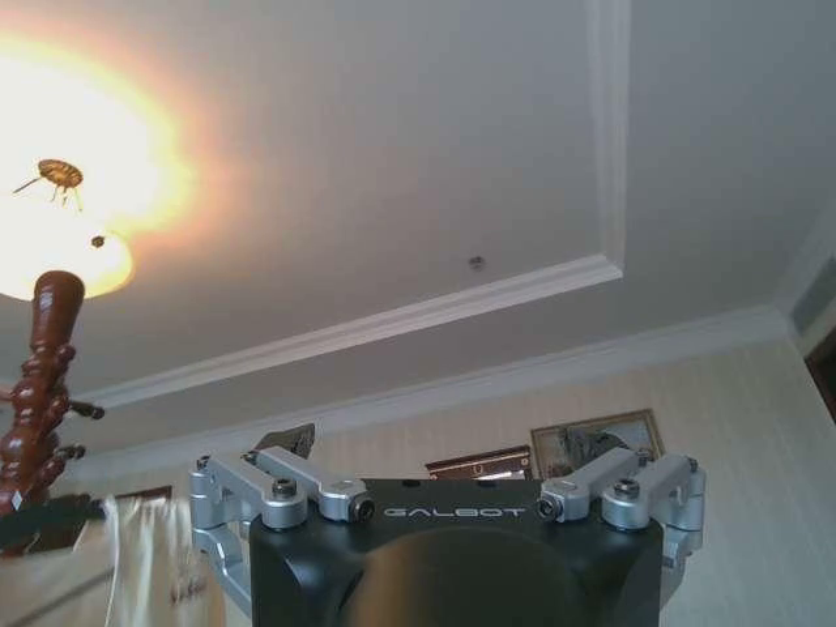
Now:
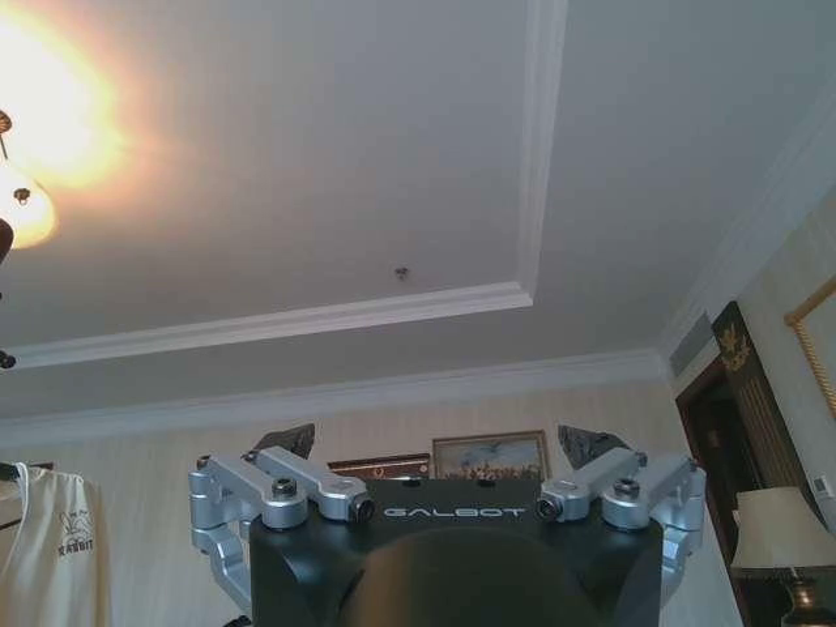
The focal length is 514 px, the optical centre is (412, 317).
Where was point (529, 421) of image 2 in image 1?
[633, 400]
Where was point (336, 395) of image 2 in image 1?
[425, 394]
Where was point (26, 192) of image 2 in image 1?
[101, 239]
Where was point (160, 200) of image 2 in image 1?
[226, 226]
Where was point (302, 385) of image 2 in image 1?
[390, 389]
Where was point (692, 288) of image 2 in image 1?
[813, 231]
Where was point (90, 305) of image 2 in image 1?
[180, 335]
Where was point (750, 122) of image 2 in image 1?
out of view
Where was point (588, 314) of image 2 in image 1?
[687, 277]
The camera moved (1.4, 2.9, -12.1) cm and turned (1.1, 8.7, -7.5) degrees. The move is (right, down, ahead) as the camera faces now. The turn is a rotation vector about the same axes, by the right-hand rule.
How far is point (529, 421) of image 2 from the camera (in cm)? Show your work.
Same point in image 1: (633, 400)
Lens distortion: small
Corrected for the turn = (633, 400) rotated by (-1.1, -8.7, 7.5) degrees = (534, 428)
Parallax in y = 428 - 421 = 7 px, too small to triangulate
Depth ~ 374.8 cm
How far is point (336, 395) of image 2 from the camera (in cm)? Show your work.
Same point in image 1: (425, 394)
Lens distortion: small
Corrected for the turn = (425, 394) rotated by (-1.1, -8.7, 7.5) degrees = (336, 401)
Parallax in y = 401 - 395 = 6 px, too small to triangulate
Depth ~ 407.1 cm
